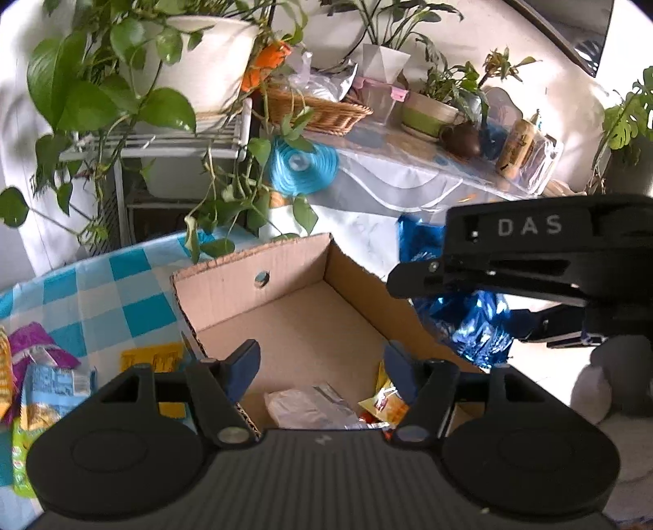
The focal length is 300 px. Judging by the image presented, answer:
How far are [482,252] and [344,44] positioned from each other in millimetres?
730

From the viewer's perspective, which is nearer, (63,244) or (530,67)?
(63,244)

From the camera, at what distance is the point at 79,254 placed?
0.414 m

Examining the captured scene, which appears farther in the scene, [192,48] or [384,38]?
[384,38]

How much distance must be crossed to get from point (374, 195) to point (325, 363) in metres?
0.299

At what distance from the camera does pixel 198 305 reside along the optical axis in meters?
0.263

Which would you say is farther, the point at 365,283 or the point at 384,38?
the point at 384,38

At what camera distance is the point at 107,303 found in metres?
0.297

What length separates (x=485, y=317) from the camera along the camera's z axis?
5.25 inches

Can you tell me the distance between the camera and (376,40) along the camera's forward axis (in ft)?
1.700

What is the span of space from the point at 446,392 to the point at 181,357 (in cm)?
25.2

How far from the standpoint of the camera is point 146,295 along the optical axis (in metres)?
0.323

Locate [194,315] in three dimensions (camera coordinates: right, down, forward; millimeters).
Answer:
(-120, 39, 266)

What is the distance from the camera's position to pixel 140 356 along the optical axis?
0.242 m

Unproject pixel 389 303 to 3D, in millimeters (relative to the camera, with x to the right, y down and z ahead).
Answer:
(71, 31, 321)

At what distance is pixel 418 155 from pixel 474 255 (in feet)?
1.665

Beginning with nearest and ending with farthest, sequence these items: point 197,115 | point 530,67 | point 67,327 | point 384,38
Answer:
1. point 67,327
2. point 197,115
3. point 384,38
4. point 530,67

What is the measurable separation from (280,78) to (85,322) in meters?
0.449

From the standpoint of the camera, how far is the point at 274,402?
24.1 cm

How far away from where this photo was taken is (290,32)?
20.60 inches

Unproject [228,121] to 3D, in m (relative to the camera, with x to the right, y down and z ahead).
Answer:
(-0.120, -0.194, 0.338)

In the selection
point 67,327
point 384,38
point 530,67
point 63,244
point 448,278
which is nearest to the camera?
point 448,278

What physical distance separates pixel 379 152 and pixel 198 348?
1.330ft
